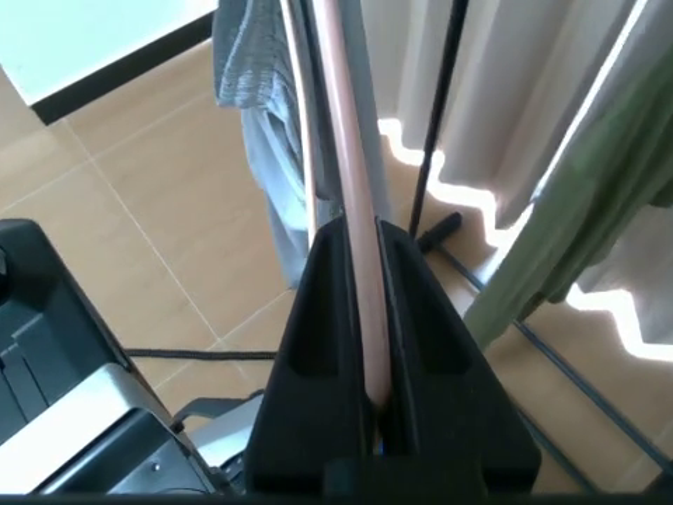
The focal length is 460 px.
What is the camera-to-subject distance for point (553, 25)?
775mm

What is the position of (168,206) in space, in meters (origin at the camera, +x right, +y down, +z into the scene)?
(-0.503, -0.136, 1.362)

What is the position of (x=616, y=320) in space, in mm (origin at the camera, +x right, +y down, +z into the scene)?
(621, 151, 1024)

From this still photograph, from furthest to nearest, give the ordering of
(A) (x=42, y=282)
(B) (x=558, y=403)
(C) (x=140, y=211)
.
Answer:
(C) (x=140, y=211), (B) (x=558, y=403), (A) (x=42, y=282)

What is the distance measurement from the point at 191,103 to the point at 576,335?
132.4 cm

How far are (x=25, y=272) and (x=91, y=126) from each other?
1.303m

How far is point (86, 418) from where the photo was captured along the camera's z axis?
14.34 inches

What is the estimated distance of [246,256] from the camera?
126.4 centimetres

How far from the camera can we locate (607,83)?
721mm

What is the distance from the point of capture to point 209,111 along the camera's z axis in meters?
1.499

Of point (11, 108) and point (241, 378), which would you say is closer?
point (241, 378)

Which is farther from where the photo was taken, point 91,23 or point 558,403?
point 91,23

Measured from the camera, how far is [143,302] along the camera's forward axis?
1238mm

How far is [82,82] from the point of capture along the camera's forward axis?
154.1 cm

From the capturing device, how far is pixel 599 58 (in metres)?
0.723

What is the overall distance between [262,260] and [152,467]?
0.906 m

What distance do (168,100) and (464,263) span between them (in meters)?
1.106

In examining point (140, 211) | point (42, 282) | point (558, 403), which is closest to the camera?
point (42, 282)

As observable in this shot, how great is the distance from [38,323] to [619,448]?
1059 mm

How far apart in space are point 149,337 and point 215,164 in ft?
1.805

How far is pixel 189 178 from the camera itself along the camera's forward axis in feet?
4.580

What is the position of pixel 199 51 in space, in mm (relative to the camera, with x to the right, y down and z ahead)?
(-486, -714, 1609)
